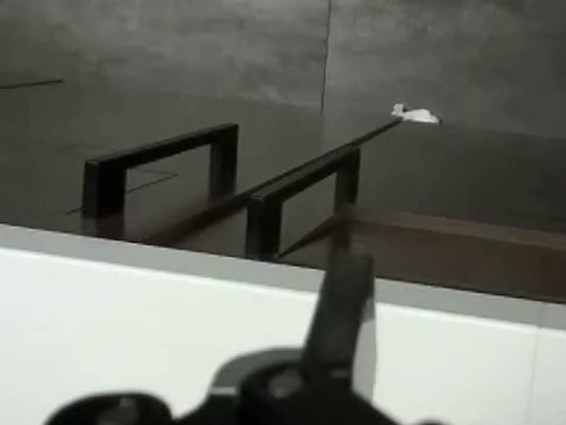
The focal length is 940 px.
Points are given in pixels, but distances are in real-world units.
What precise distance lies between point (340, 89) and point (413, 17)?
15.4 centimetres

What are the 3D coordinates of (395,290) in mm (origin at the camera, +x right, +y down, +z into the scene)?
(54, 37, 447)

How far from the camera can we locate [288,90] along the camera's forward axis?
1424 millimetres

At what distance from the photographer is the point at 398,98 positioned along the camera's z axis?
1.355 m

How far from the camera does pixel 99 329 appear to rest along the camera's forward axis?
0.488 m

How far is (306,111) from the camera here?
1.415m

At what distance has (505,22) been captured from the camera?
4.169 feet

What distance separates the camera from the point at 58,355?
499 millimetres

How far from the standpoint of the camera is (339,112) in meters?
1.395

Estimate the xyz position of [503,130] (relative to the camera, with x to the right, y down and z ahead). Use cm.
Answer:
(31.2, -11.6, 130.4)

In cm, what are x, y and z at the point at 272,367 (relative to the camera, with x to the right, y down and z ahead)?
(-0.1, 1.9, 12.1)

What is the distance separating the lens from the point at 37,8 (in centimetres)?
155.1

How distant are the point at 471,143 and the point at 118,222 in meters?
0.695

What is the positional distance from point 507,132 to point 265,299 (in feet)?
3.008

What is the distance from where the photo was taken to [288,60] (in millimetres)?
1414

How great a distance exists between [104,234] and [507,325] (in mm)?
246

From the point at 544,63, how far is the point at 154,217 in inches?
32.34
